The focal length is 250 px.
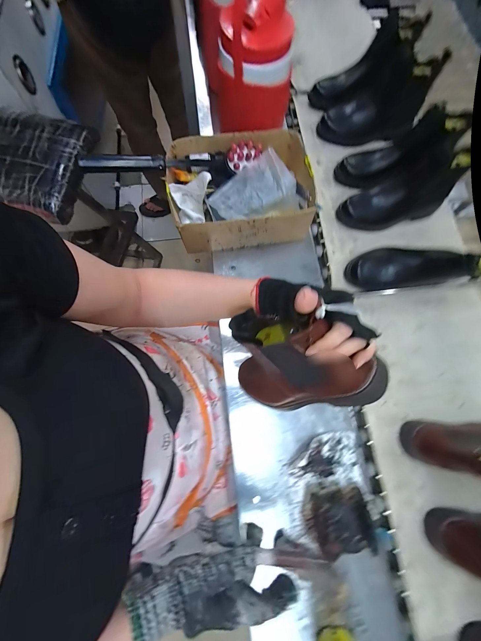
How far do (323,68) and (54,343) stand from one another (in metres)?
1.160

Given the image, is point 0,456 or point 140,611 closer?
point 0,456

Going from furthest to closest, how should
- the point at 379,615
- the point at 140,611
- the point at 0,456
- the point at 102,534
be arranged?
the point at 379,615 > the point at 140,611 > the point at 102,534 > the point at 0,456

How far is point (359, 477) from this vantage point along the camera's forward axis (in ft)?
1.451

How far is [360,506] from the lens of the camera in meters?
0.364

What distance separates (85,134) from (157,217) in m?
0.734

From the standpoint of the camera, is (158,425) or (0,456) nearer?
(0,456)

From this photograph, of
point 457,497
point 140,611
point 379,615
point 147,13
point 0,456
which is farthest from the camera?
point 147,13

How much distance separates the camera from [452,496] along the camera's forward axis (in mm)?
454

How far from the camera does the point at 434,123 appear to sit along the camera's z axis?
0.531m

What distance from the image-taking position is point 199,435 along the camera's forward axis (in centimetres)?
37.3

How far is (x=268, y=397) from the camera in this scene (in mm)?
398

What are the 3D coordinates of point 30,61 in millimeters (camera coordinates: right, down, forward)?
(-788, -972, 944)

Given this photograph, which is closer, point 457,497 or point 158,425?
point 158,425

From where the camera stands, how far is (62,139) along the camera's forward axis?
0.654 meters

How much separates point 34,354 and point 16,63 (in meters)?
1.037

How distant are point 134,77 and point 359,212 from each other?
0.864 metres

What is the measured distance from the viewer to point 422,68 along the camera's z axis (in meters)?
0.547

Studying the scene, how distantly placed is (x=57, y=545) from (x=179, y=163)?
540mm

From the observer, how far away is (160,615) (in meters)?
0.260

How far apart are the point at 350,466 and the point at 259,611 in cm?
24.8

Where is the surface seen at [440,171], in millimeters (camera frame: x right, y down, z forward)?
(417, -311, 525)

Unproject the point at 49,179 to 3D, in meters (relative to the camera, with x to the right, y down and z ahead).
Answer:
(-0.474, -0.350, 0.626)
